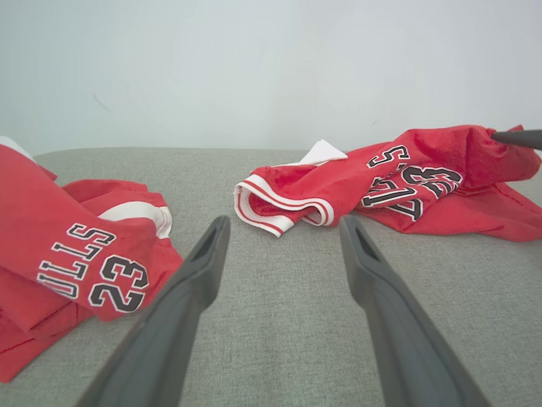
What is the distance between the camera and the jersey @ (412,181)? Roughly is fine.

302 millimetres

depth from camera for the spot at pixel (483,271)
Roughly is fine.

256 millimetres

I need to know which is nearer the camera, the shorts @ (22,248) or the spot at pixel (154,319).

The spot at pixel (154,319)

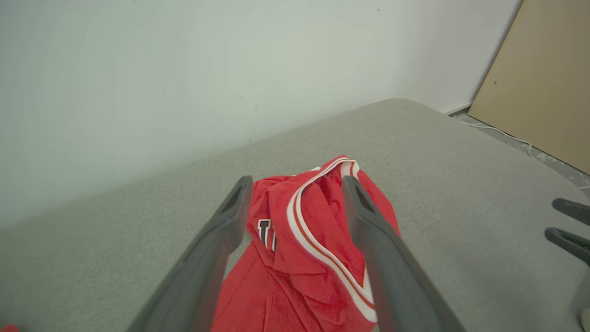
What is the distance between the camera and the tan board @ (544,83)? Roughly is fine.

1027 millimetres

depth from camera for the garment @ (313,231)
Roughly is fine.

212 millimetres

I need to know which is nearer the camera, the spot at pixel (392,280) or the spot at pixel (418,236).

The spot at pixel (392,280)

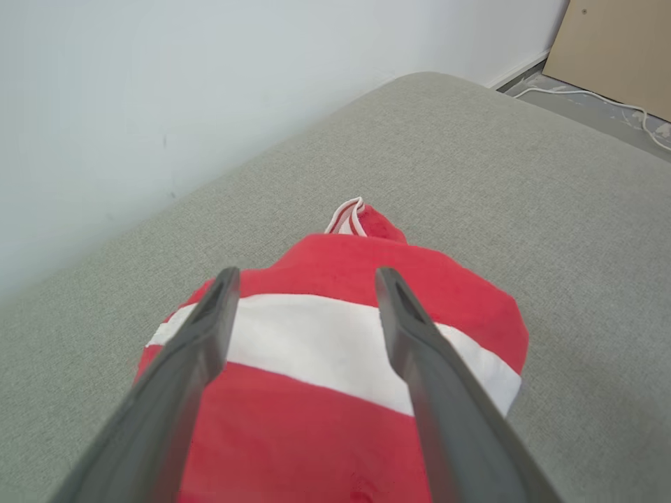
What is the distance between the camera and the wooden panel @ (662,62)? Roughly is fine.

1066 millimetres

depth from camera for the spot at pixel (448,189)
Roughly is fine.

362 millimetres

I need to know which is nearer the camera, the spot at pixel (576,458) or the spot at pixel (633,142).

The spot at pixel (576,458)

